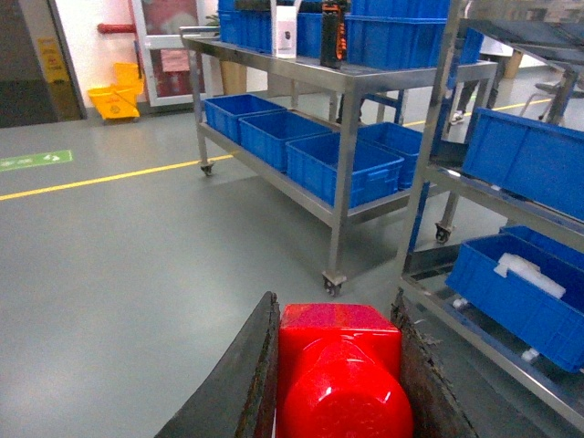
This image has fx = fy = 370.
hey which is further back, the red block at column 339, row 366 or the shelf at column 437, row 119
The shelf.
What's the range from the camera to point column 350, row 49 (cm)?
148.2 centimetres.
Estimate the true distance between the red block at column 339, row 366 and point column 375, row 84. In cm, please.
124.5 centimetres.
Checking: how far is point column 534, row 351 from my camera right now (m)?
1.045 metres.
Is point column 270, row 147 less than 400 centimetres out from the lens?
Yes.
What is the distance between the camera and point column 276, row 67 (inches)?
58.9 inches.
